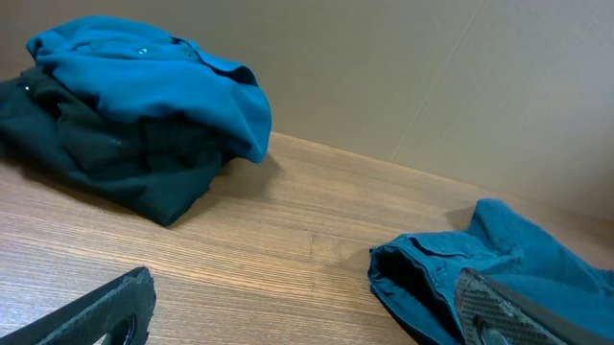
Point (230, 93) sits 37.8 centimeters from the camera.
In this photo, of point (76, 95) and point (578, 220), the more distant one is point (578, 220).
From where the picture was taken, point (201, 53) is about 43.9 centimeters away.
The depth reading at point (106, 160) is 30.6 centimeters.
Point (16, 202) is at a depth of 29.6 centimeters.
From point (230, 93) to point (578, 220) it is 81.6 centimeters.
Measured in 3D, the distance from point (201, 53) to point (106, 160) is 21.2 centimeters.
